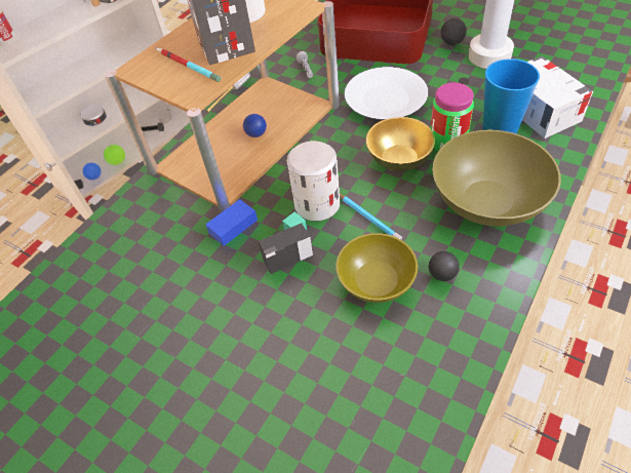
how far away is the box at (285, 248) from the camera in this shot
Answer: It's about 79.5cm away.
how far away is the block at (231, 222) from the camera in this shot
Answer: It's about 86.4cm away.
how far away is the bowl at (400, 143) from the camera in this shot
Answer: It's about 96.5cm away.
how far away is the jar at (450, 113) from the camera in this shot
Answer: It's about 87.6cm away.
how far away is the spot at pixel (137, 384) from the camera in this shot
Answer: It's about 73.2cm away.
